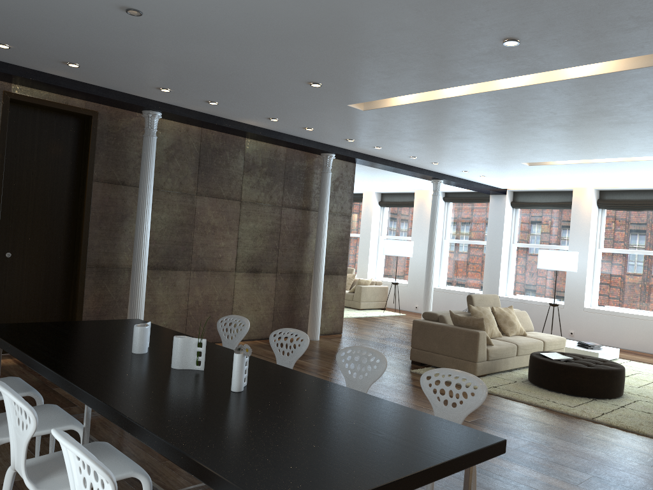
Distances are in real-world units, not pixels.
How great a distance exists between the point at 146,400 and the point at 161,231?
492 centimetres

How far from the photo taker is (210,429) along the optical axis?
221 centimetres

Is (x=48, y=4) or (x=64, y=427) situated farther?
(x=48, y=4)

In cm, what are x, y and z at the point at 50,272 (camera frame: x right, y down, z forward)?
(-317, 31, 650)

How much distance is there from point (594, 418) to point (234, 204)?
5.11 meters

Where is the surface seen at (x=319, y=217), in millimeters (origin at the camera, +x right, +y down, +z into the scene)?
(-104, -430, 8762)

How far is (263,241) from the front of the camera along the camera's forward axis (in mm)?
8315

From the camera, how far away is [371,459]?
203 cm

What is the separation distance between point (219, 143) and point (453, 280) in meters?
7.73

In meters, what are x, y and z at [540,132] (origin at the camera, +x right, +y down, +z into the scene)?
(2.50, -1.32, 6.61)

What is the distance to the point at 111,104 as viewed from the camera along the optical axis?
648cm

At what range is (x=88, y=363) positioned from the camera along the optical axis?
3.11 m

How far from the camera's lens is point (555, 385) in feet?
21.1

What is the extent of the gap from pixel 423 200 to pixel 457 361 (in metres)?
7.42

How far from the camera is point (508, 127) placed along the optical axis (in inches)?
255

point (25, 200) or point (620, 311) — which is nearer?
point (25, 200)

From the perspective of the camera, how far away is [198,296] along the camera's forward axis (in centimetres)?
760

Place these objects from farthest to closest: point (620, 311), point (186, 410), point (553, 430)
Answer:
point (620, 311)
point (553, 430)
point (186, 410)

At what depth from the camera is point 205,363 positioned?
3.32m

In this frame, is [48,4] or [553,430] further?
[553,430]

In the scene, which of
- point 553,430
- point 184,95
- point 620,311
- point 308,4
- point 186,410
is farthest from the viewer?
point 620,311

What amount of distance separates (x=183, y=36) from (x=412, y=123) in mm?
3155

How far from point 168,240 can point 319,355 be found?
8.16 feet
